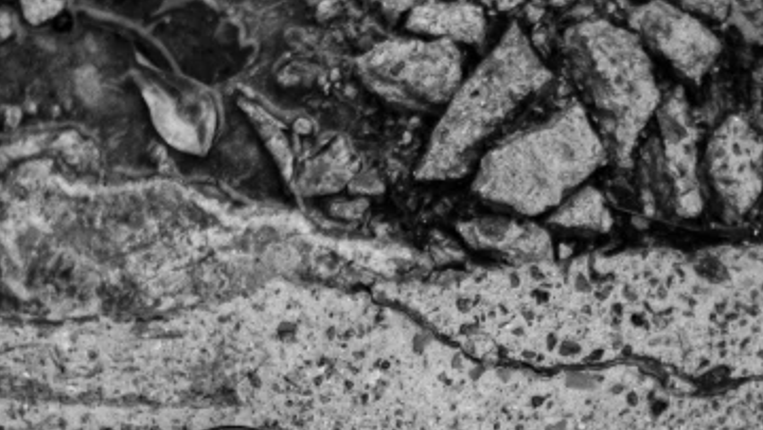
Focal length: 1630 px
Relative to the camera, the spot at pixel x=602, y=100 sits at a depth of 23.9 inches.
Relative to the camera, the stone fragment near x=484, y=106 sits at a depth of 23.8 inches.
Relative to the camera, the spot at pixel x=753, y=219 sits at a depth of 24.4 inches.
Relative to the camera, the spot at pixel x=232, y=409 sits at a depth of 24.5 inches.
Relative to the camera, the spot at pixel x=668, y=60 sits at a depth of 24.1 inches.
